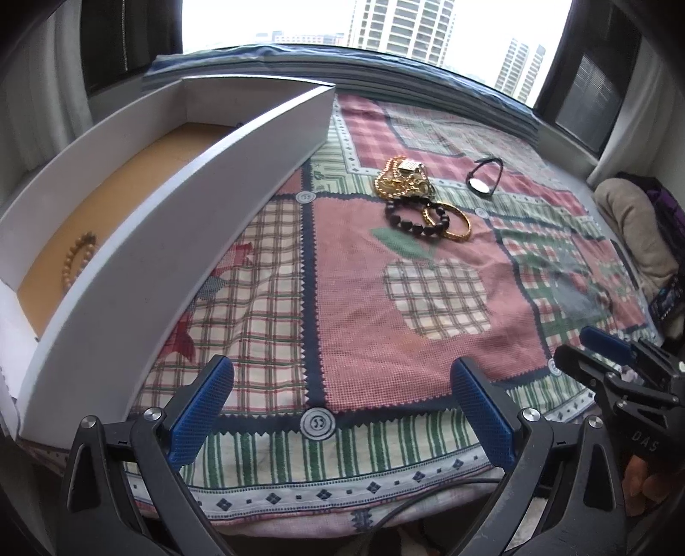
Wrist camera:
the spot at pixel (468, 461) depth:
15.1cm
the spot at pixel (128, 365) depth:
13.4cm
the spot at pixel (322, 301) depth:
21.6cm
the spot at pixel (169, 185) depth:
13.5cm
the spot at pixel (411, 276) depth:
24.7cm
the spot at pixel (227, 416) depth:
14.3cm
